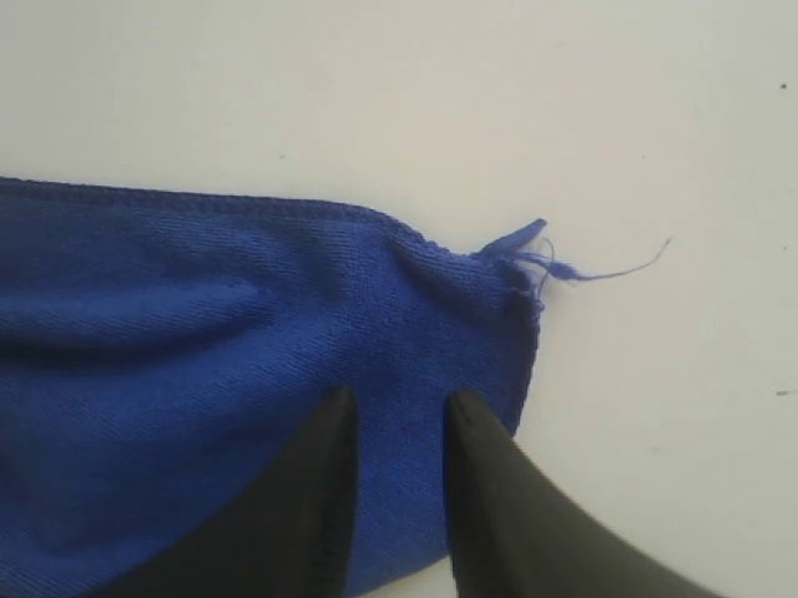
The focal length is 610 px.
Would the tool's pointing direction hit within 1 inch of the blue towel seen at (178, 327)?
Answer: No
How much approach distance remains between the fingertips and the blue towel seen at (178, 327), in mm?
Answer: Roughly 70 millimeters.
